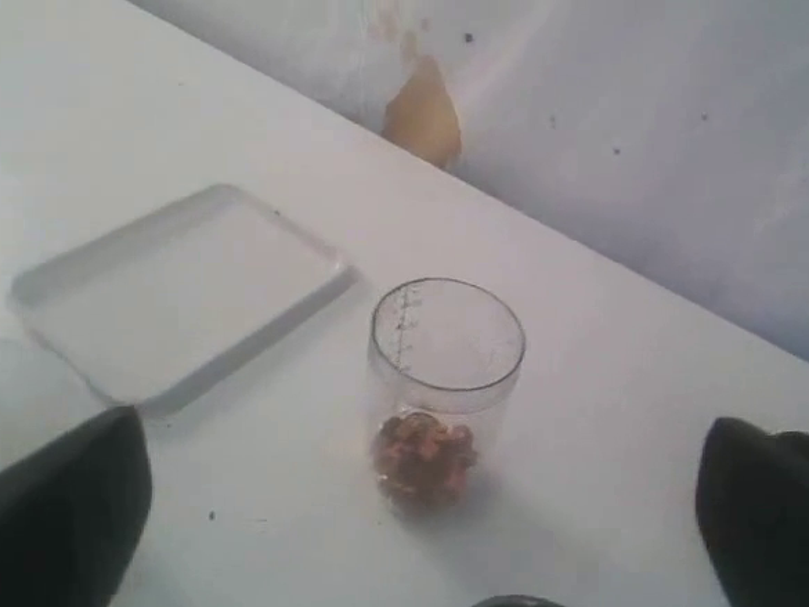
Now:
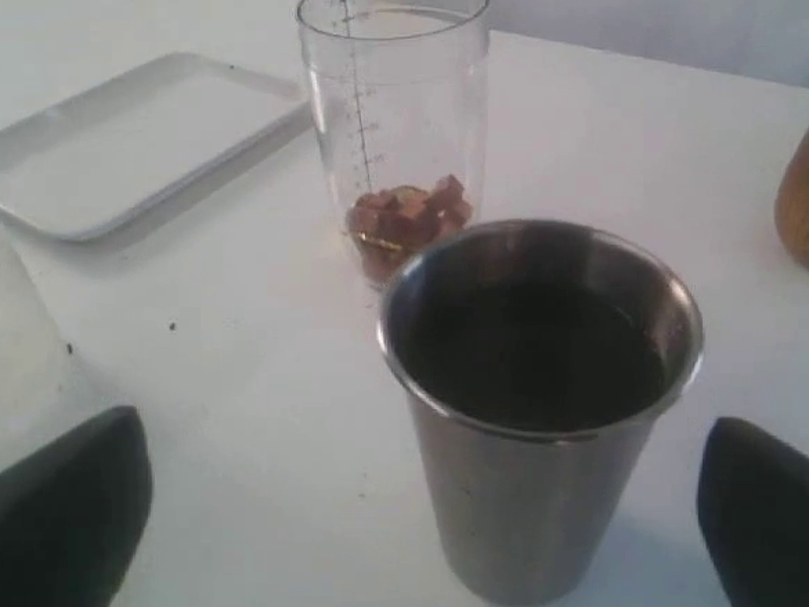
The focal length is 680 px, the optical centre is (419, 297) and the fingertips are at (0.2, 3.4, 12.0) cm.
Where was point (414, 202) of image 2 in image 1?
[431, 439]
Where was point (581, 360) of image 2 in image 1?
out of view
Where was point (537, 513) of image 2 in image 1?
out of view
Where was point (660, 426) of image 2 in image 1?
out of view
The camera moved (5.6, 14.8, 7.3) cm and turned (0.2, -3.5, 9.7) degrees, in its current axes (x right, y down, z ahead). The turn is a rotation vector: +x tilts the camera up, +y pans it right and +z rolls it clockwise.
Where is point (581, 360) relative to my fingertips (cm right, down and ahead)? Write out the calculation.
Same point in image 1: out of view, so can't triangulate
Depth by eye ~ 22.8 cm
Right of the camera = (x - centre x) * depth / focal length = (581 - 419) * 22.8 / 680 = 5.4 cm
Down from the camera = (y - centre y) * depth / focal length = (360 - 297) * 22.8 / 680 = 2.1 cm
Offset = (right, down, depth) - fingertips = (5.4, 2.1, 22.8) - (0.2, 3.4, 12.0) = (5.2, -1.3, 10.8) cm
Between the fingers? no
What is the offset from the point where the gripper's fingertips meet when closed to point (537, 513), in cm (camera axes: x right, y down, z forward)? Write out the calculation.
Same point in image 1: out of view, so can't triangulate
Depth by eye ~ 19.4 cm
Right of the camera = (x - centre x) * depth / focal length = (537 - 419) * 19.4 / 680 = 3.4 cm
Down from the camera = (y - centre y) * depth / focal length = (513 - 297) * 19.4 / 680 = 6.2 cm
Offset = (right, down, depth) - fingertips = (3.4, 6.2, 19.4) - (0.2, 3.4, 12.0) = (3.2, 2.8, 7.4) cm
Between the fingers? no
